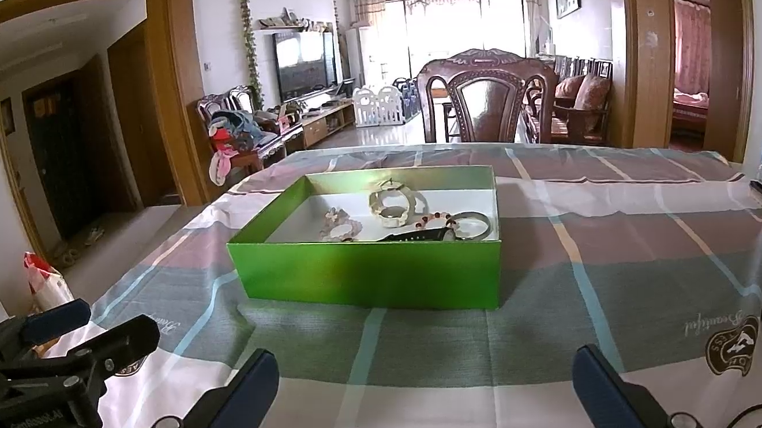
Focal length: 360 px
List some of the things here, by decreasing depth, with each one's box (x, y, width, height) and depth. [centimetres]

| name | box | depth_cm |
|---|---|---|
| flat screen television | [272, 31, 66, 70] | 430.9 |
| carved wooden chair | [552, 59, 60, 87] | 239.7 |
| carved wooden chair | [418, 49, 139, 94] | 104.0 |
| silver bangle | [320, 207, 42, 36] | 50.4 |
| silver bangle | [369, 179, 49, 50] | 48.2 |
| black watch | [381, 227, 76, 14] | 40.8 |
| green box | [227, 166, 274, 143] | 30.7 |

